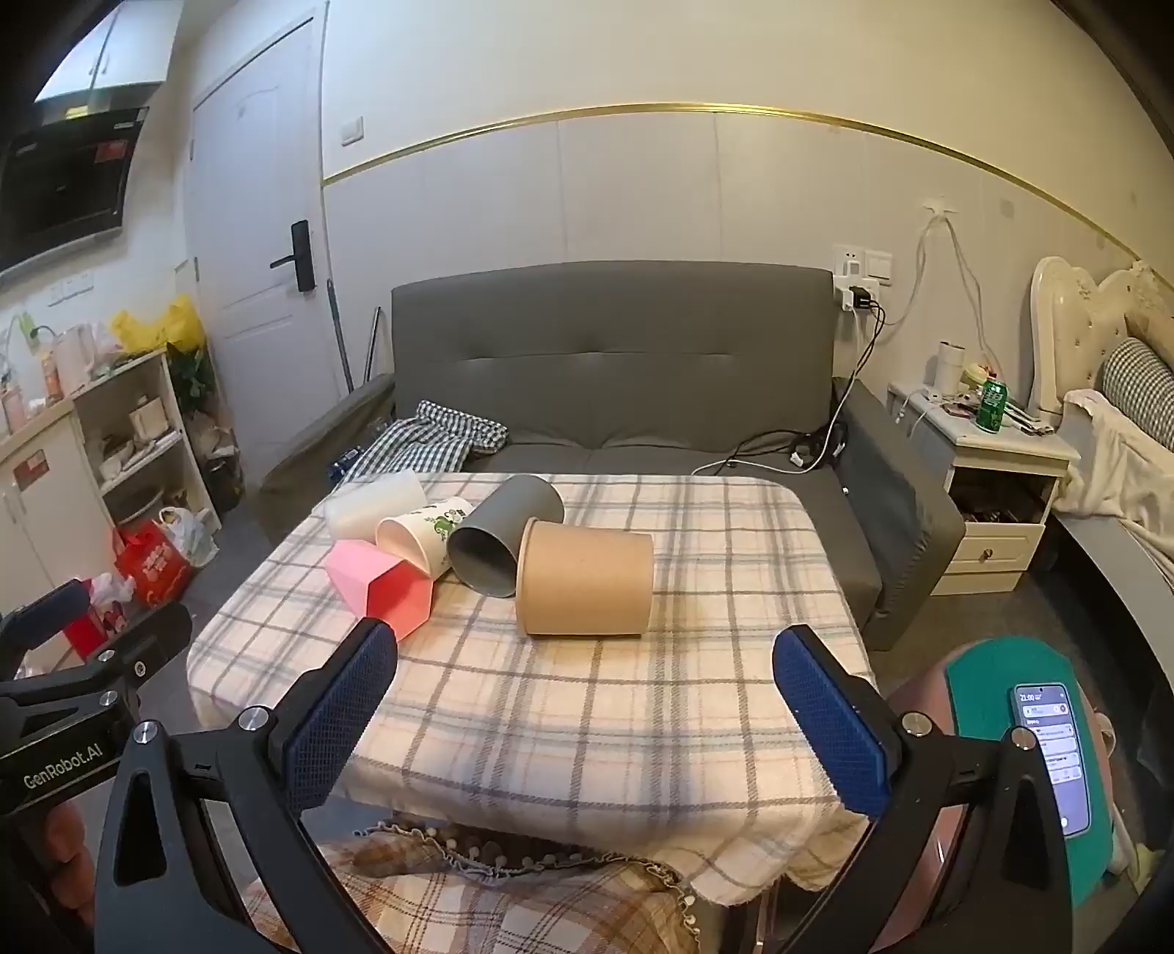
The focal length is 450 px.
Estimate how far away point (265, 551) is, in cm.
131.8
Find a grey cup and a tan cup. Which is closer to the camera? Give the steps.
Grey cup: pixel (483, 548), depth ≈ 39.9 cm
Tan cup: pixel (585, 581), depth ≈ 28.4 cm
Depths: 28.4 < 39.9
Closer to the camera: tan cup
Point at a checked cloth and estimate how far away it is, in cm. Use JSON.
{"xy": [662, 746], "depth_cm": 23.8}
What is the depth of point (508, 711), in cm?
26.7
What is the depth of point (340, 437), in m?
1.02
